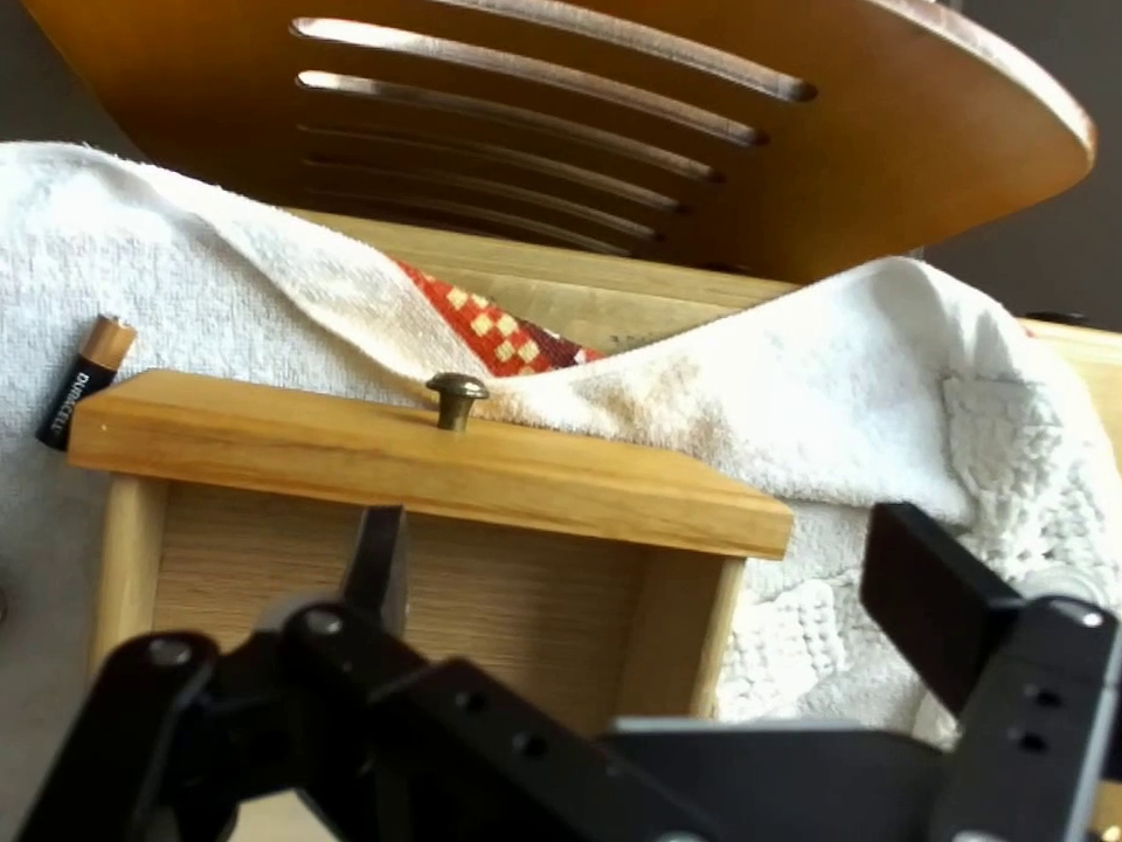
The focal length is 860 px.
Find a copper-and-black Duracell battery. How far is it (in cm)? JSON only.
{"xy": [103, 352], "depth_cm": 29.6}
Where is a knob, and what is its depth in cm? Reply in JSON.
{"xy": [461, 390], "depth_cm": 28.0}
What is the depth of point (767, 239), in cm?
48.8
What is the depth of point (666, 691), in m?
0.310
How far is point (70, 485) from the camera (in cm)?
30.4
